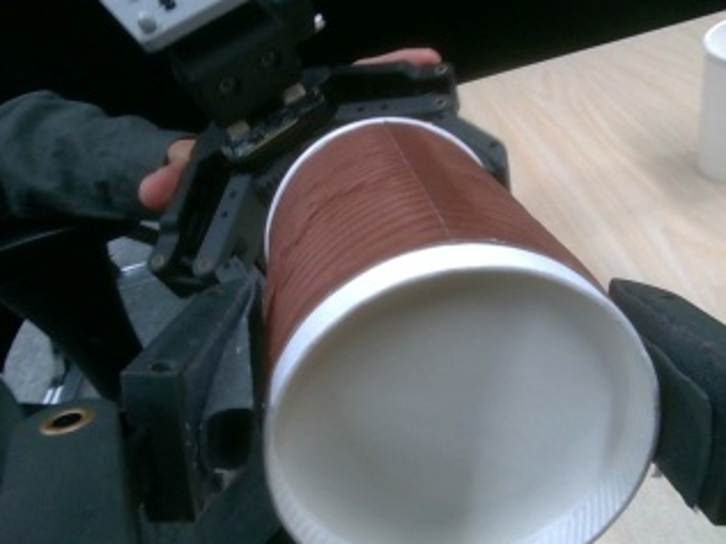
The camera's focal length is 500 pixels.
Operator: please estimate depth for the point at (72, 125)
(A) 10 centimeters (B) 19 centimeters (C) 6 centimeters (D) 33 centimeters
Robot: (D) 33 centimeters
Operator: Is the separation between the point at (547, 290) and the camera under 3 centimeters?
(A) Yes (B) No
Robot: (B) No
Operator: Range to the point at (541, 375)?
(A) 3 centimeters (B) 2 centimeters (C) 7 centimeters
Robot: (C) 7 centimeters
